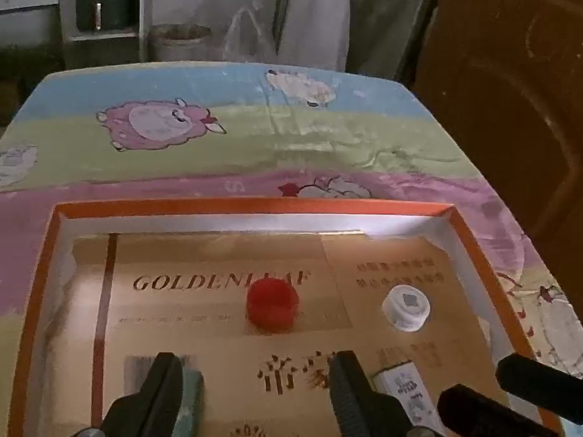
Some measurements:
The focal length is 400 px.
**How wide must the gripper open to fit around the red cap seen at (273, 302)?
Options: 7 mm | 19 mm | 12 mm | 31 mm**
31 mm

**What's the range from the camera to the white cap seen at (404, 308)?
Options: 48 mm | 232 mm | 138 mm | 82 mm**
232 mm

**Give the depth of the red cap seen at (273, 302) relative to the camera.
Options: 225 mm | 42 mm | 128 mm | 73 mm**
225 mm

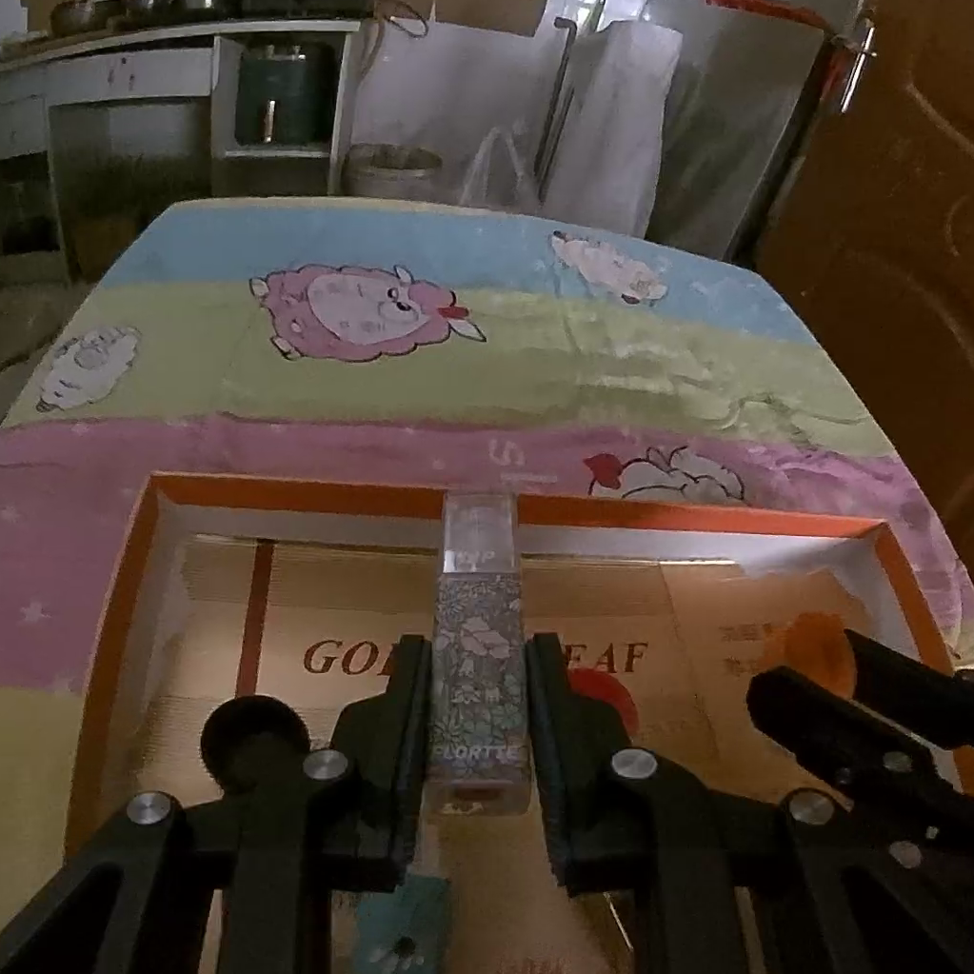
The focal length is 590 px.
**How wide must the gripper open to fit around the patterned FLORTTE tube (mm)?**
18 mm

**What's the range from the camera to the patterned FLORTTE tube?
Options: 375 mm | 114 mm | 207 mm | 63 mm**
114 mm

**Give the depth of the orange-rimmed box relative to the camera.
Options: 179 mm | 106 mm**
179 mm

